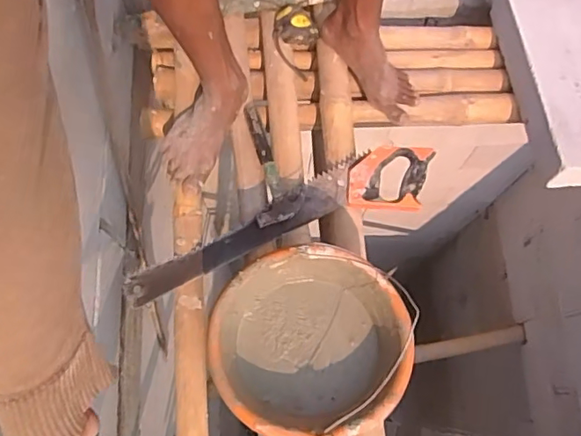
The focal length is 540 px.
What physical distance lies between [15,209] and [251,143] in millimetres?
646

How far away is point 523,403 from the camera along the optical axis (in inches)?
93.31

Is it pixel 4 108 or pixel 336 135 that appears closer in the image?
pixel 4 108

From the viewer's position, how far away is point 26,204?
12.59 inches

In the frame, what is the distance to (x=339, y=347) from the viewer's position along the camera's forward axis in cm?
75.1

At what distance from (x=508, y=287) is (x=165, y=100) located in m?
1.79

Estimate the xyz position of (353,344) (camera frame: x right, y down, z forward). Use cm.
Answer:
(8.7, 17.6, 74.9)

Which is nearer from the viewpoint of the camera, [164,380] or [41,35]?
[41,35]

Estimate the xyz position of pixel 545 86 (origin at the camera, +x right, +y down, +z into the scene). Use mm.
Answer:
(453, -233, 973)

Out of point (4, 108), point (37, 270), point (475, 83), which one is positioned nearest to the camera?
point (4, 108)

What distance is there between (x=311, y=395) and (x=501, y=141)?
1523mm

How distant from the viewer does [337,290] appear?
77.2 centimetres

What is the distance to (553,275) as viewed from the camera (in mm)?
1925

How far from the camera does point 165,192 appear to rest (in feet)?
4.41

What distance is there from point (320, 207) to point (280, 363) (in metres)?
0.28

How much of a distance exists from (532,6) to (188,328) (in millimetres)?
884

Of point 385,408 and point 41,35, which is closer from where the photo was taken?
point 41,35

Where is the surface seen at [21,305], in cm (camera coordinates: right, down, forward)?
(-17.7, 5.8, 35.2)

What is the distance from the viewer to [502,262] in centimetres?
238.8

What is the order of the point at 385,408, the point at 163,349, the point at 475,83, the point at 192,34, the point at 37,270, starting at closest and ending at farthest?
1. the point at 37,270
2. the point at 385,408
3. the point at 192,34
4. the point at 475,83
5. the point at 163,349

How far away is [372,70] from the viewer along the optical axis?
3.232ft

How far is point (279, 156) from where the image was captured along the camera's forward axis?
0.94 meters

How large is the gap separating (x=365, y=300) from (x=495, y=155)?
1477mm
